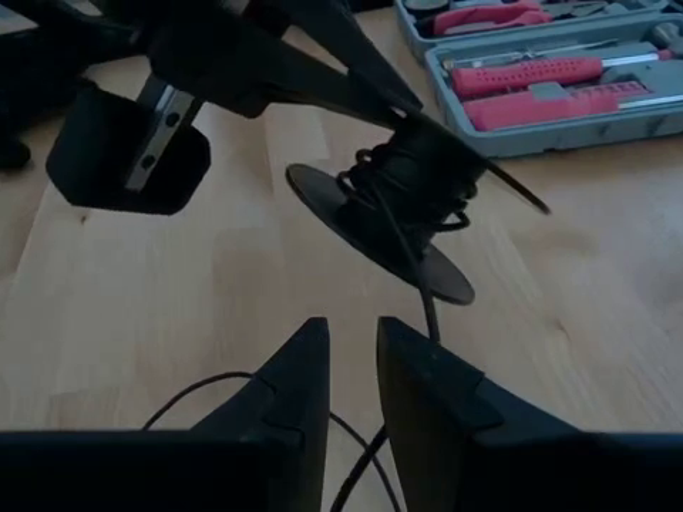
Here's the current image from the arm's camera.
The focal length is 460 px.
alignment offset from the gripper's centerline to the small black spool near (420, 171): 2.1 centimetres to the right, 3.3 centimetres up
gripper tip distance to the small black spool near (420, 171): 5.2 centimetres
